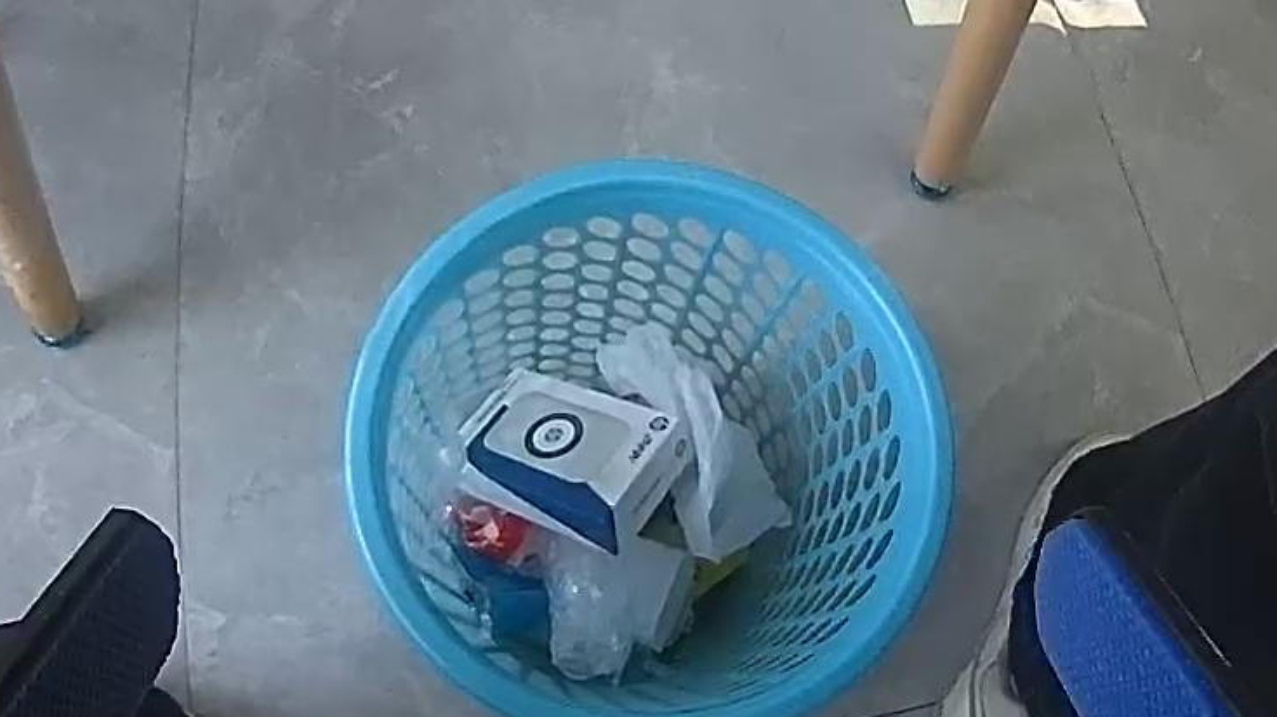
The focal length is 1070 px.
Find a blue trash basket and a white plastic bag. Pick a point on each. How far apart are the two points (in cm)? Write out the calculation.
Blue trash basket: at (813, 348), depth ≈ 54.8 cm
White plastic bag: at (727, 497), depth ≈ 56.1 cm
Gap across the image ≈ 9.3 cm
Depth gap = 56.1 − 54.8 = 1.3 cm
Distance = √(gap across the image² + depth gap²) = √(9.3² + 1.3²) = 9.4 cm
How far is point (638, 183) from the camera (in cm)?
50.6
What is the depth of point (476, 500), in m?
0.59
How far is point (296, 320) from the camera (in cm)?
71.4
